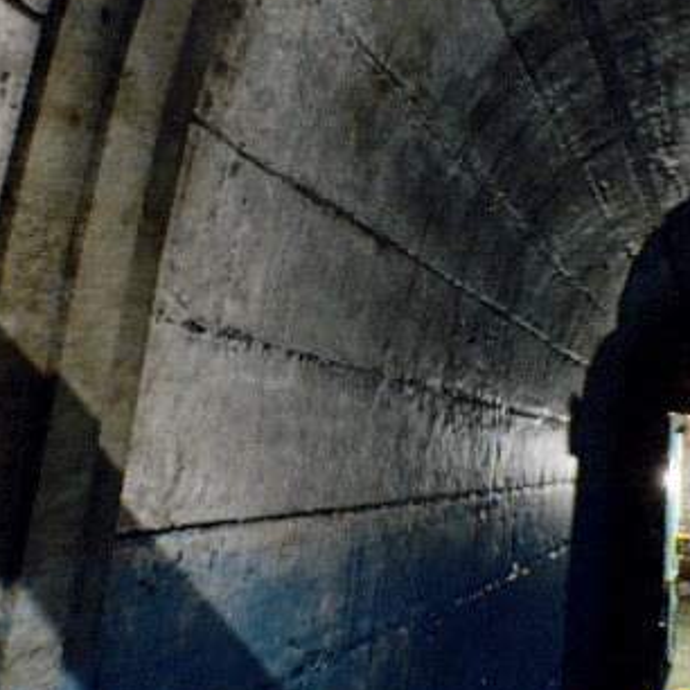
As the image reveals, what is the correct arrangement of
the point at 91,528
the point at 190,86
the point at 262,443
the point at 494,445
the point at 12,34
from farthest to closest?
1. the point at 494,445
2. the point at 262,443
3. the point at 190,86
4. the point at 91,528
5. the point at 12,34

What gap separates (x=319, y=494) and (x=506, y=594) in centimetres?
171

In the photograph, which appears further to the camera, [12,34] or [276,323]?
[276,323]

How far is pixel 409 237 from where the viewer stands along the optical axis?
1931mm

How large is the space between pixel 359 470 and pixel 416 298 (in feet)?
1.71

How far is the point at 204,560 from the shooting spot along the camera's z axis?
130 centimetres

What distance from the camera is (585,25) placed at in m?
1.91

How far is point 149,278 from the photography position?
1.07 m

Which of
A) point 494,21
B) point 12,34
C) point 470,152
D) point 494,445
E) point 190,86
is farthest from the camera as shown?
point 494,445

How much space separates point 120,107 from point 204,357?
0.46 m

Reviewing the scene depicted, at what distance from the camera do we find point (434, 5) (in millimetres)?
1566

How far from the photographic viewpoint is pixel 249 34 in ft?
3.99

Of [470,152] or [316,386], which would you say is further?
[470,152]

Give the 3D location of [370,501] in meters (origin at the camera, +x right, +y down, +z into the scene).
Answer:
(0.06, 0.39, 1.88)

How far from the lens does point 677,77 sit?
234 centimetres

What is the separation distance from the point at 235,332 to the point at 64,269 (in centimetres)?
43

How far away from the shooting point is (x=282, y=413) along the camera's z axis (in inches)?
58.6

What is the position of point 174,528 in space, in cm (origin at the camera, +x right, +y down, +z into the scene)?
(-28, 30, 122)

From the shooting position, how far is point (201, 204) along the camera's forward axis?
1208 mm

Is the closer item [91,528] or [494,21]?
[91,528]

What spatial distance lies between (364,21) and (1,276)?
94cm

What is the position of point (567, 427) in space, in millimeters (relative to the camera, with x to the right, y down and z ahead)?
(1194, 425, 3964)

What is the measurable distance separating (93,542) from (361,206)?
97 cm
